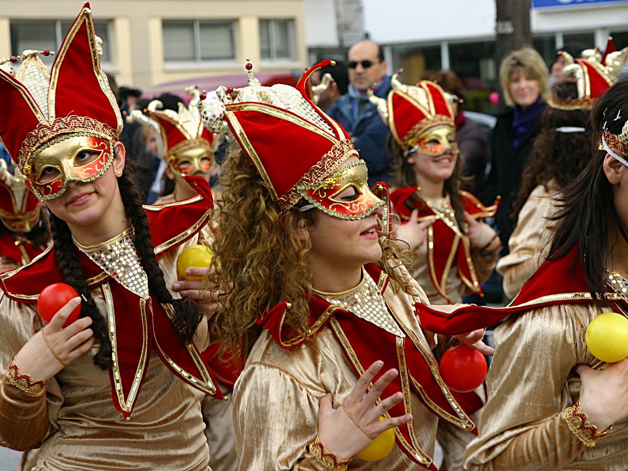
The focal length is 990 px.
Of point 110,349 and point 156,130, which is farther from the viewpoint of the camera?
point 156,130

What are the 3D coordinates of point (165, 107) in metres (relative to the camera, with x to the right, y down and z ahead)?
(-1.09, -0.94, 7.30)

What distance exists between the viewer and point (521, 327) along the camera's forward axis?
9.04 ft

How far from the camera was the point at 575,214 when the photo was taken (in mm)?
2863

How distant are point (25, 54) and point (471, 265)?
330cm

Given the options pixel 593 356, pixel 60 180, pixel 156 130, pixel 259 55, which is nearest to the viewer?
pixel 593 356

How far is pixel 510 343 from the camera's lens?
277cm

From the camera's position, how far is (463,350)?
10.1 feet

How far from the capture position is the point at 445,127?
6.13 m

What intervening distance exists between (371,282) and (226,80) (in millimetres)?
15707

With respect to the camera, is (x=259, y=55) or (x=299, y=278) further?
(x=259, y=55)

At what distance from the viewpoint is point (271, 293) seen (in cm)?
305

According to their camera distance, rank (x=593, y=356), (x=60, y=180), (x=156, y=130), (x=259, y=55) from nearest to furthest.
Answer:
1. (x=593, y=356)
2. (x=60, y=180)
3. (x=156, y=130)
4. (x=259, y=55)

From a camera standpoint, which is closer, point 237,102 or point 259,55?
point 237,102

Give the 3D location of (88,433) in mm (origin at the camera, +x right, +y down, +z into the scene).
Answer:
(-794, 697, 3515)

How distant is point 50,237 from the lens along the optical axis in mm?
5609

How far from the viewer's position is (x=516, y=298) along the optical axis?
2.83 meters

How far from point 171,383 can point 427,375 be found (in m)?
1.03

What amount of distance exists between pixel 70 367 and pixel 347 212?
1.20 metres

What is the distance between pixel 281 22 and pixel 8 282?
2164 centimetres

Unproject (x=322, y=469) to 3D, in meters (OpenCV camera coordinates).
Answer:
(0.02, 0.65, 2.75)

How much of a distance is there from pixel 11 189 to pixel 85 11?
2.30 metres

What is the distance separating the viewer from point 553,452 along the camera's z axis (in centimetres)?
265
